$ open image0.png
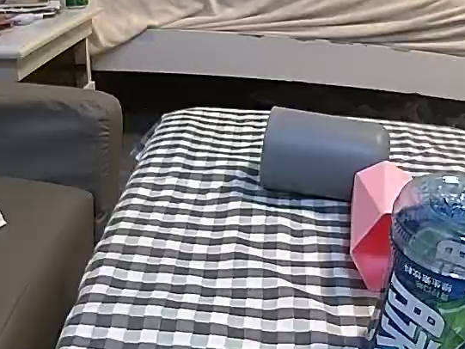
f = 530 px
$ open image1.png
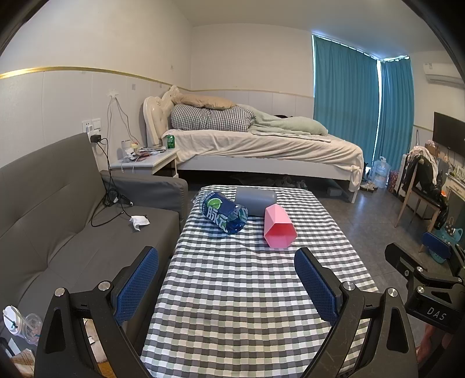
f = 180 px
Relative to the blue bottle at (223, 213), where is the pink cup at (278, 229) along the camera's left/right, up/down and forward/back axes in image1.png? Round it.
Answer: Right: 11 centimeters, then down: 3 centimeters, then back: 3 centimeters
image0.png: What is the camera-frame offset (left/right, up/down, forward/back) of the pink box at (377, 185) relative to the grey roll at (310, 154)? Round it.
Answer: Right: 4 centimeters, then down: 3 centimeters, then back: 5 centimeters
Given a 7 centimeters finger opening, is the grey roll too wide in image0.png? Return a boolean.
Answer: True
